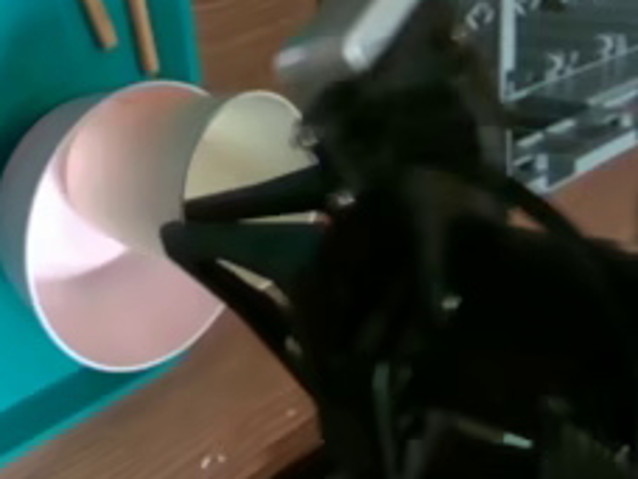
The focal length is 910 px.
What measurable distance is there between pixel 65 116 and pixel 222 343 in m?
0.183

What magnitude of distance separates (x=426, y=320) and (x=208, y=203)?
87mm

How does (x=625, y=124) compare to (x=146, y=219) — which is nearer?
(x=146, y=219)

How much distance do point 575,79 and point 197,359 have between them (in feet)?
0.937

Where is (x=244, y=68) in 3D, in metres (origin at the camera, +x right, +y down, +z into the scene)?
(-0.037, -0.085, 0.449)

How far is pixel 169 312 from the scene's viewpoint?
397 millimetres

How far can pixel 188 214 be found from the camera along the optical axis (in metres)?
0.306

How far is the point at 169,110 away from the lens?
0.326 meters

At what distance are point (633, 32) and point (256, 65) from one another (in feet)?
0.800

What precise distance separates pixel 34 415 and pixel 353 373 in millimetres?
194

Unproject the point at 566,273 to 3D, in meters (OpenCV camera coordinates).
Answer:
(0.061, 0.008, 0.247)

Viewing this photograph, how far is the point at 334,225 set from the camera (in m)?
0.262

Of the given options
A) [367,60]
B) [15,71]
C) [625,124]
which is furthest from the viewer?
[625,124]

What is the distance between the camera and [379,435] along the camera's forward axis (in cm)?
25.8

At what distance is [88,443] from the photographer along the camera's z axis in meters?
0.433

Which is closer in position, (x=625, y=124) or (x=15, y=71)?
(x=15, y=71)

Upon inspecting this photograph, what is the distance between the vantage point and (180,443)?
480 millimetres

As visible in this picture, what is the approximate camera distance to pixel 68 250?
0.377 m

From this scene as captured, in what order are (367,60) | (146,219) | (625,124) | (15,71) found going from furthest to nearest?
(625,124), (15,71), (146,219), (367,60)

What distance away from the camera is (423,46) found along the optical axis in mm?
230

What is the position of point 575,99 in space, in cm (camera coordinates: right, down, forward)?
(15.2, -8.6, 58.2)

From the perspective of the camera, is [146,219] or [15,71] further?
[15,71]

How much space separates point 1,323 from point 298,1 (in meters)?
0.222
